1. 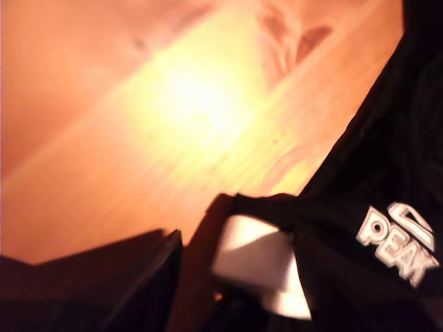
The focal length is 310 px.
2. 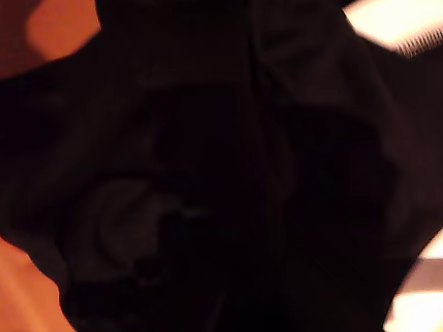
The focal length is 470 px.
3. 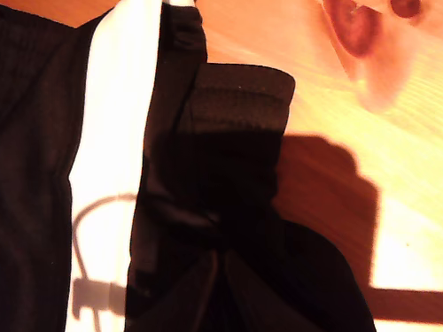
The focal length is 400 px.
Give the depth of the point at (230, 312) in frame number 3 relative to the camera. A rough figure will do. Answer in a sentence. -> Looking through the camera, the point at (230, 312) in frame number 3 is about 110 mm away.
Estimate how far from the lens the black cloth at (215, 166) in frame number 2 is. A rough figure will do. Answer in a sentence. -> Seen from the camera, the black cloth at (215, 166) in frame number 2 lies at a depth of 262 mm.
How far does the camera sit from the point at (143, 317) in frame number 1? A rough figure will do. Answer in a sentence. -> The camera is separated from the point at (143, 317) in frame number 1 by 92 mm.
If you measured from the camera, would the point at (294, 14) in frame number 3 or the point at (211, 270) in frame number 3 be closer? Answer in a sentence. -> Checking the point at (294, 14) in frame number 3 against the point at (211, 270) in frame number 3, the one with less depth is the point at (211, 270) in frame number 3.
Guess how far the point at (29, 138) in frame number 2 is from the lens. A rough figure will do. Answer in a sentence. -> From where the picture was taken, the point at (29, 138) in frame number 2 is about 286 mm away.
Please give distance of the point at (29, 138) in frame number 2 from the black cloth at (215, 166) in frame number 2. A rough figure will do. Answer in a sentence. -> The point at (29, 138) in frame number 2 and the black cloth at (215, 166) in frame number 2 are 115 mm apart.
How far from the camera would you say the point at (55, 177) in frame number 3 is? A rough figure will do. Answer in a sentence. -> The point at (55, 177) in frame number 3 has a depth from the camera of 221 mm.
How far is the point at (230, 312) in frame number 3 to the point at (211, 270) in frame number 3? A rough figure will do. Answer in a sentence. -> The point at (211, 270) in frame number 3 lies at a distance from the point at (230, 312) in frame number 3 of about 12 mm.
